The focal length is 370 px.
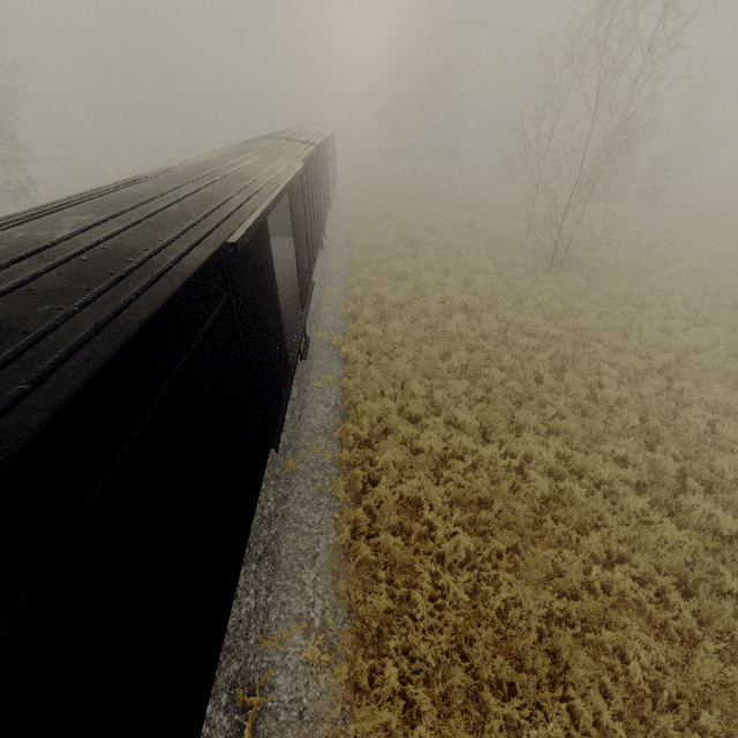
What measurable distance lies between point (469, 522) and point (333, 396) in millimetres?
4487

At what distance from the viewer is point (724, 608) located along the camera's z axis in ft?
18.3

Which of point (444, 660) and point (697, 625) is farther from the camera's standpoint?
point (697, 625)

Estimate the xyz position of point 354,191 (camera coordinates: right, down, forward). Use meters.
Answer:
(-1.23, -15.12, 31.52)

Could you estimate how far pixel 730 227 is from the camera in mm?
24250

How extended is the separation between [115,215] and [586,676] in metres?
8.61

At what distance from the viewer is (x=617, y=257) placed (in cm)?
1961

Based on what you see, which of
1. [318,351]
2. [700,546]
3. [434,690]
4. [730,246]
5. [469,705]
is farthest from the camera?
[730,246]

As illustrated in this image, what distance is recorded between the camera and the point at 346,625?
5.66 m

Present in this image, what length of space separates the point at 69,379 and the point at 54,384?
70 millimetres

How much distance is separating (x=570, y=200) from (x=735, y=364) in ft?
30.5

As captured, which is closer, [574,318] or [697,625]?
[697,625]

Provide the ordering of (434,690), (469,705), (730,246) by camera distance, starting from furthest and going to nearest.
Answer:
(730,246) > (434,690) > (469,705)

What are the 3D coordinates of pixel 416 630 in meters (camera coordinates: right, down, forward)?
(0.76, 4.14, 5.86)

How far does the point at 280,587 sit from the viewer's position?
5.88m

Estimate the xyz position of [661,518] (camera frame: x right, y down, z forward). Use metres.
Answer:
(5.80, 2.96, 7.32)

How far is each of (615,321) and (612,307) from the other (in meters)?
1.44

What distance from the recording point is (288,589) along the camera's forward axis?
19.2 ft

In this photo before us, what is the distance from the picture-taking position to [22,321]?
2438 mm

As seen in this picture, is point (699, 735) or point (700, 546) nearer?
point (699, 735)

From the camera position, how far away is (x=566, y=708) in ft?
16.5

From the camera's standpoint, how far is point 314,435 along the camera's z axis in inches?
339
